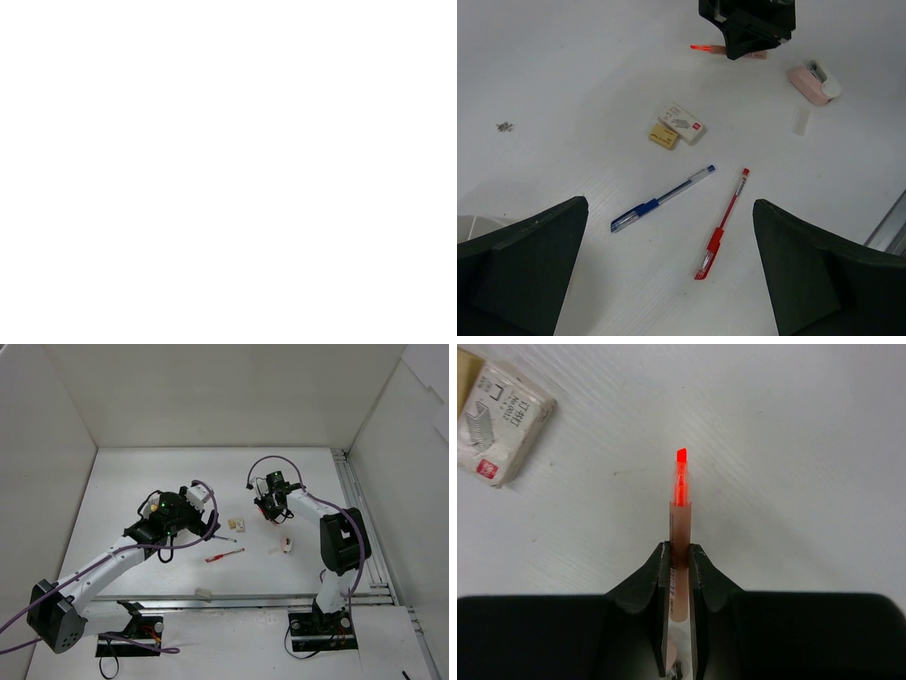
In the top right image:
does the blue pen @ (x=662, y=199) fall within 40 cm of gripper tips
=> Yes
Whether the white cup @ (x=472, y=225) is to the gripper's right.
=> No
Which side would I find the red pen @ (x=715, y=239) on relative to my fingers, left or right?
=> Right
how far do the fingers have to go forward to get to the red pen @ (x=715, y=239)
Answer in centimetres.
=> Approx. 6.3 cm
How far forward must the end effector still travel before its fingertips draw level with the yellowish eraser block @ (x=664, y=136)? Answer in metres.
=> Approx. 0.176 m
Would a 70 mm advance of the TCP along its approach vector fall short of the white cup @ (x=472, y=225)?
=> No
